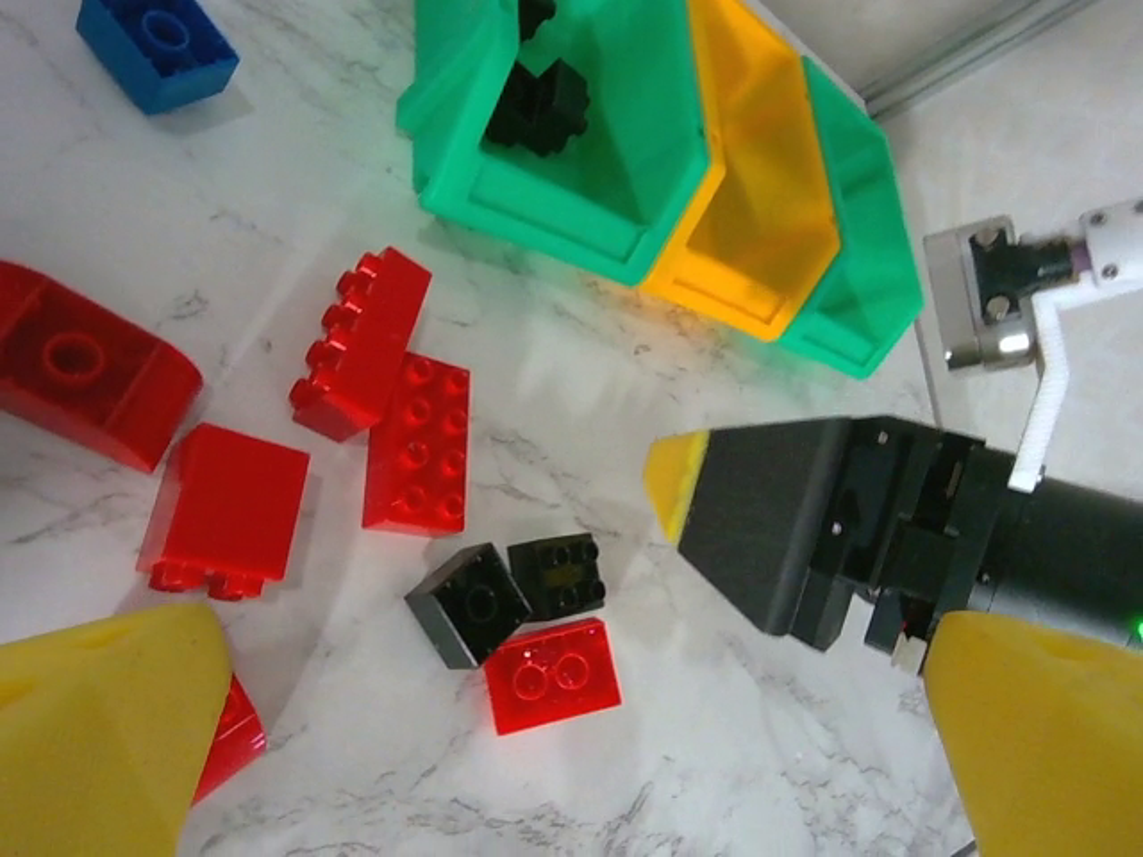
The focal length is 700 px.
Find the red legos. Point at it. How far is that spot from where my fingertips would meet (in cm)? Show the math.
Where the fingertips would meet: pixel (576, 643), depth ≈ 9.5 cm
Red legos: pixel (415, 445), depth ≈ 24.3 cm
Forward = object depth - fingertip depth = 24.3 - 9.5 = 14.8 cm
Right of the fingertips ≈ -5.4 cm
Down from the fingertips ≈ -2.3 cm
Straight-line distance = √(forward² + right² + down²) = √(14.8² + (-5.4)² + (-2.3)²) = 15.9 cm
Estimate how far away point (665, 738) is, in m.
0.318
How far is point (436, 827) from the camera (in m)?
0.236
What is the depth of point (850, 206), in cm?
51.9
